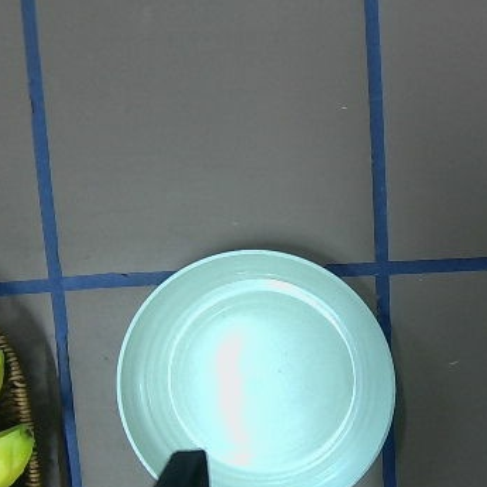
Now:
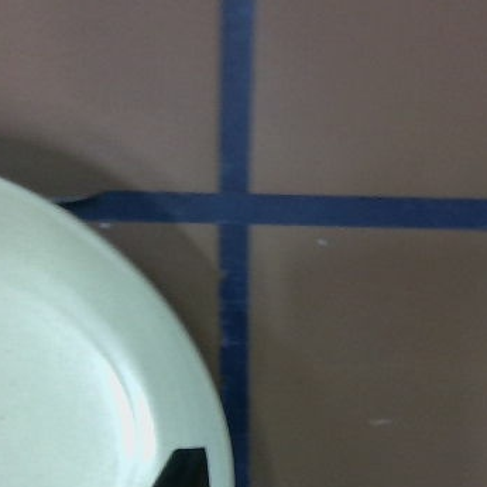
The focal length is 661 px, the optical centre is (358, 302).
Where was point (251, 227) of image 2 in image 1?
[392, 277]
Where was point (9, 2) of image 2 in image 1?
[295, 192]
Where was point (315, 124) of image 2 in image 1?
[417, 232]
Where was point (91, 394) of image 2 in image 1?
[323, 355]
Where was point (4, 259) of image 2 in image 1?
[290, 295]
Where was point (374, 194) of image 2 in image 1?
[443, 259]
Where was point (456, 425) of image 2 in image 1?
[486, 362]
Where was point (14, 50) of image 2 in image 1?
[295, 210]
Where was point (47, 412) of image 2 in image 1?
[302, 366]
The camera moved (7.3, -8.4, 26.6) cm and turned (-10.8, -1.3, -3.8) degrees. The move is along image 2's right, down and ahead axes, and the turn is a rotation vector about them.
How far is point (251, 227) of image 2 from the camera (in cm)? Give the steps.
Same point in image 1: (392, 277)
Lens distortion: small
Without the rotation = (392, 277) rotated by (10.8, 1.3, 3.8) degrees = (414, 153)
Disparity in x = 414 - 251 = 163 px
Pixels from centre = 414 - 358 = 56 px
Depth = (focal length × move right - pixels from centre × move ahead) / disparity = (661 × 7.3 - 56 × 26.6) / 163 = (4825.3 - 1489.6) / 163 = 3335.7 / 163 = 20.5 cm
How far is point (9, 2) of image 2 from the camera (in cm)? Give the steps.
Same point in image 1: (295, 192)
Lens distortion: small
Without the rotation = (295, 192) rotated by (10.8, 1.3, 3.8) degrees = (319, 55)
Disparity in x = 319 - 9 = 310 px
Pixels from centre = 319 - 358 = -39 px
Depth = (focal length × move right - pixels from centre × move ahead) / disparity = (661 × 7.3 - (-39) × 26.6) / 310 = (4825.3 - (-1037.4)) / 310 = 5862.7 / 310 = 18.9 cm
